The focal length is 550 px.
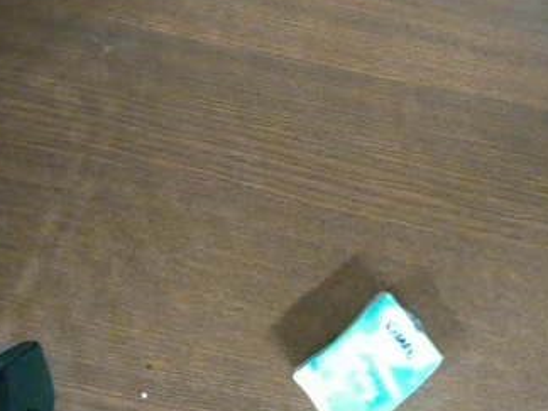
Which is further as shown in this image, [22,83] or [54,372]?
[22,83]

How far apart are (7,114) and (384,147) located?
26.8 cm

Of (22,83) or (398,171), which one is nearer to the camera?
(398,171)

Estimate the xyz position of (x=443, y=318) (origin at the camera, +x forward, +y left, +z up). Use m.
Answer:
(0.352, -0.111, -0.073)

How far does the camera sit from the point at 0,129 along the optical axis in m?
0.400

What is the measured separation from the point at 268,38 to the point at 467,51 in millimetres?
151

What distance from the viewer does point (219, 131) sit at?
0.392 m

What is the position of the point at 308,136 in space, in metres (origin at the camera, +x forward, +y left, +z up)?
(0.388, -0.026, 0.049)

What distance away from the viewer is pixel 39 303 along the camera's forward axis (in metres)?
0.369

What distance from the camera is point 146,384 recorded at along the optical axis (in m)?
0.353

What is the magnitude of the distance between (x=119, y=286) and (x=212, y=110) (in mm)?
135

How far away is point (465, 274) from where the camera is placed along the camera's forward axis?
35.8 cm

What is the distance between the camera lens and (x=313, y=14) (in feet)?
1.350

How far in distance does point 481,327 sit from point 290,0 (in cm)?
27.4

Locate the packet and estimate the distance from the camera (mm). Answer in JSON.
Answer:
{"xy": [369, 367], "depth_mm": 319}

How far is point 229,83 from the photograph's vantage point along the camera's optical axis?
401 millimetres

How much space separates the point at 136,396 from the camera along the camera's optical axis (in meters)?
0.352
